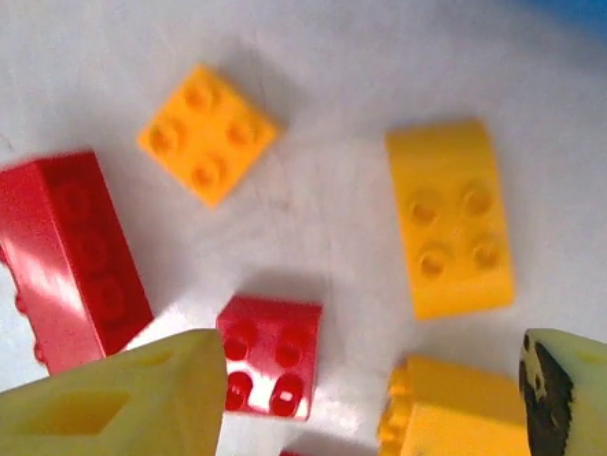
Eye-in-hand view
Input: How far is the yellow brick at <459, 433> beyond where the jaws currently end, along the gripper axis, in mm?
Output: ~35 mm
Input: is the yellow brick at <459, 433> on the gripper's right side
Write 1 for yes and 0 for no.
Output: 1
